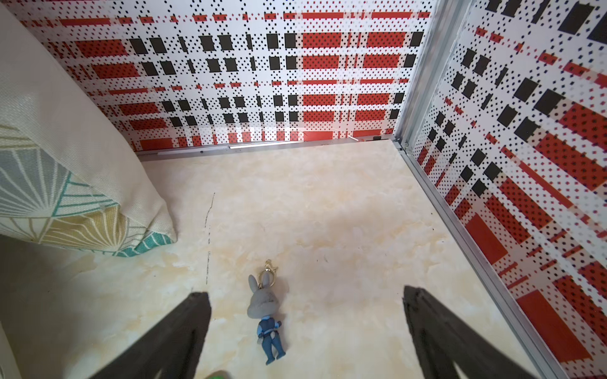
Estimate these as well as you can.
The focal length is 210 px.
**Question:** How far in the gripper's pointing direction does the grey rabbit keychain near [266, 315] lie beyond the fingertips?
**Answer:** 0.085m

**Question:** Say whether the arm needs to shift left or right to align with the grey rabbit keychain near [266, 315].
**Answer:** left

